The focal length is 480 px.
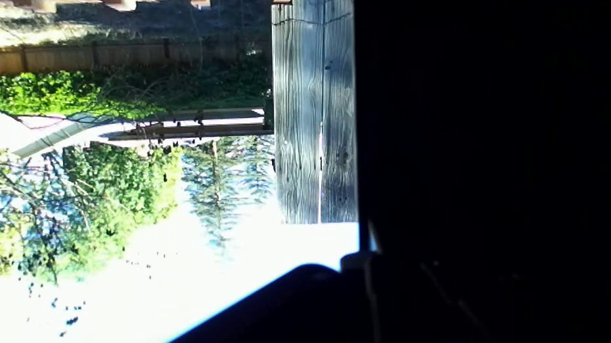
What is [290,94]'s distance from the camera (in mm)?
1831

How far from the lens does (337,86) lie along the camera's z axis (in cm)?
182.5

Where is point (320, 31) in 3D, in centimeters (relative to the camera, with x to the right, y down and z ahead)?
(5.5, -50.3, 176.2)

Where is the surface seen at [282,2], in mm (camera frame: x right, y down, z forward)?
(-79, -584, 1691)

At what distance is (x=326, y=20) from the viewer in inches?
68.89

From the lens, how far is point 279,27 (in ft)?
5.735

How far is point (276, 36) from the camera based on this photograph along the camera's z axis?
5.770 ft

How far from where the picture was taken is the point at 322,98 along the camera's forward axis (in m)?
1.837

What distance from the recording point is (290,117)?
6.094 ft

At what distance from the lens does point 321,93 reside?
1830 millimetres

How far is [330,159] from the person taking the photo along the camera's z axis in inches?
75.19
